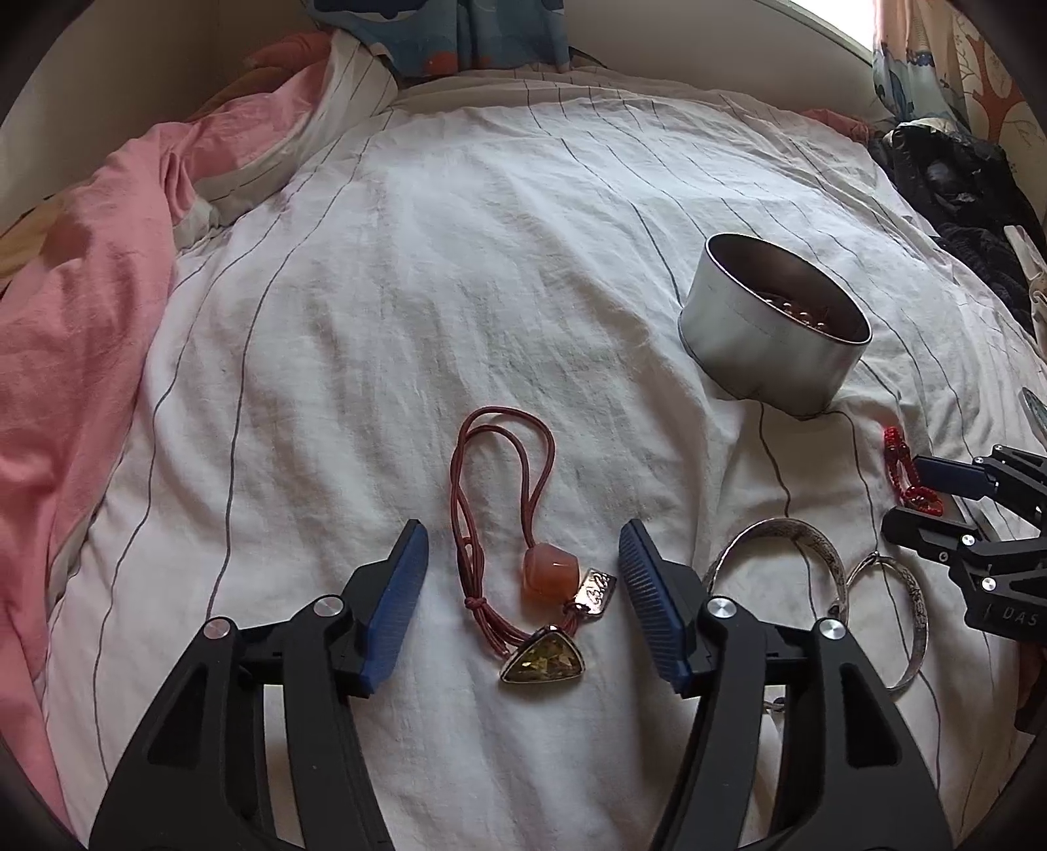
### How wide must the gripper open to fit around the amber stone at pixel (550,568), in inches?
~0.6 inches.

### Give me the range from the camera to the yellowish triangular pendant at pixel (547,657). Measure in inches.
~3.6 inches.

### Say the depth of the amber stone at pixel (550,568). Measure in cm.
~10.6 centimeters.

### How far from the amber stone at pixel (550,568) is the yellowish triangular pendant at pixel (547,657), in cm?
~2.5 centimeters.

